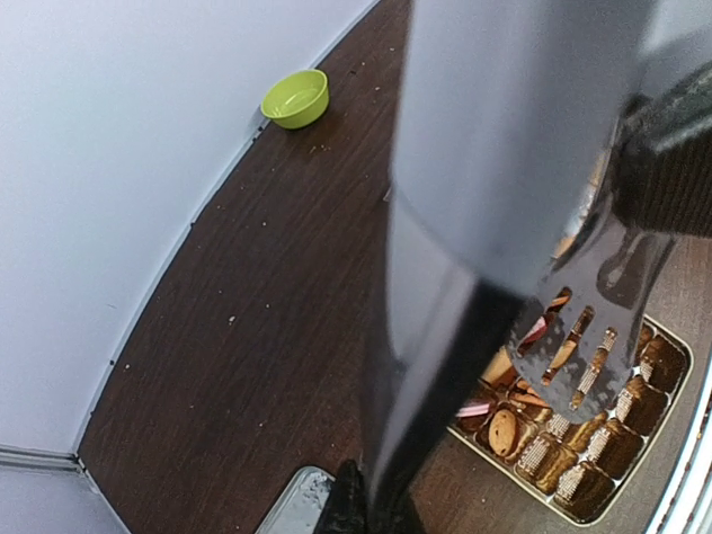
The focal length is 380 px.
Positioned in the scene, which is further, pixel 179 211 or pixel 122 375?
pixel 179 211

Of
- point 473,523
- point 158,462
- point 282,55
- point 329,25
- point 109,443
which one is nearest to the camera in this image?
point 473,523

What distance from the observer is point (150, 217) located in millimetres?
528

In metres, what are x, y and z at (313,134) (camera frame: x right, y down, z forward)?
(-0.066, -0.205, 0.562)

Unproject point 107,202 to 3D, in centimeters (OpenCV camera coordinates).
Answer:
(-35.5, -9.5, 46.0)

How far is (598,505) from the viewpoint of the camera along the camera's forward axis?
220 millimetres

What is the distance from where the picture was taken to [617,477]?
0.223 m

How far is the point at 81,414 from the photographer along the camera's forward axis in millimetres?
500

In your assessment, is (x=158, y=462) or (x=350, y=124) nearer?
(x=158, y=462)

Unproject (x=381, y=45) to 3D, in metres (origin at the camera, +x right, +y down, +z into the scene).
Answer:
(0.044, -0.409, 0.620)

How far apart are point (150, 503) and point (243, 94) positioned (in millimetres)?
648

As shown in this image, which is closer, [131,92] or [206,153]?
[131,92]

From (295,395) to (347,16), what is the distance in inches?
29.07

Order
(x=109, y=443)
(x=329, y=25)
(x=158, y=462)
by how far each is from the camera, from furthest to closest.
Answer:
(x=329, y=25) → (x=109, y=443) → (x=158, y=462)

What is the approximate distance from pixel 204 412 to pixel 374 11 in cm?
80.6

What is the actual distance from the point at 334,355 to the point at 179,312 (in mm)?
254

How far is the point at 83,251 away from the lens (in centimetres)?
45.1

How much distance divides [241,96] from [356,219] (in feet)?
1.061

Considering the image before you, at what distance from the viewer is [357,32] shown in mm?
667

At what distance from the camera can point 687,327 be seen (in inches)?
11.13

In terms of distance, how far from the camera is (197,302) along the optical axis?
501mm

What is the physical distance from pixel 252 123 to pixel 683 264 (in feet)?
2.210

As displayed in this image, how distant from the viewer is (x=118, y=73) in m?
0.400
